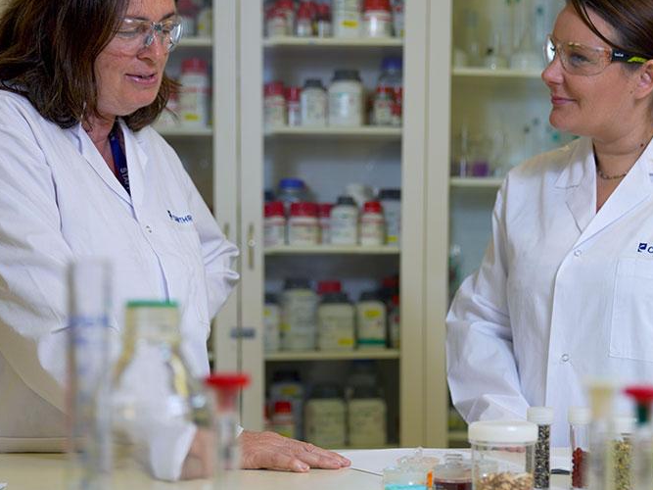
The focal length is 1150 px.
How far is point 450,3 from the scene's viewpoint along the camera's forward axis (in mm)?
3351

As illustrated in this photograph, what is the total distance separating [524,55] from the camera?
347 cm

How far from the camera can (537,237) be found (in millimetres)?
2172

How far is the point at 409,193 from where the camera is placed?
3377mm

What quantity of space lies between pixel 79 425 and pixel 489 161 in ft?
8.87

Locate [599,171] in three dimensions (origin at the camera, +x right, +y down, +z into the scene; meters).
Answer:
(0.53, -0.14, 2.22)

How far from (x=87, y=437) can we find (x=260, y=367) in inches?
99.3

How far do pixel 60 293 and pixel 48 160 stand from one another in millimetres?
273

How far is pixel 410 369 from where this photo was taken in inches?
133

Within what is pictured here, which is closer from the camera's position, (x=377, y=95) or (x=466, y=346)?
(x=466, y=346)

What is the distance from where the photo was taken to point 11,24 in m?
1.97

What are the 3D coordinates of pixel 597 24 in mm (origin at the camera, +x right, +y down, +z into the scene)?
(502, -408, 2112)

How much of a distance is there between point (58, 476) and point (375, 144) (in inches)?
81.4

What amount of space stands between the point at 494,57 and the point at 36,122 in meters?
1.92

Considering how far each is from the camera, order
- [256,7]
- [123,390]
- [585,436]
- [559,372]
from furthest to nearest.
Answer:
[256,7] > [559,372] > [585,436] > [123,390]

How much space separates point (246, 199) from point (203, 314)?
1315 mm

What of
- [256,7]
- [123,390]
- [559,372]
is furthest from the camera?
[256,7]

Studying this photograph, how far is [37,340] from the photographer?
64.8 inches

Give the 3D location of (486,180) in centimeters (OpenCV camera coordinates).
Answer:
(47, -19, 341)

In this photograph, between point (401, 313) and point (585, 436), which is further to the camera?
point (401, 313)

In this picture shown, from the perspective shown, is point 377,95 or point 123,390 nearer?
point 123,390

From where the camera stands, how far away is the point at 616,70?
211 centimetres

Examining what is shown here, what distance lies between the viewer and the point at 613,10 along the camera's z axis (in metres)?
2.11
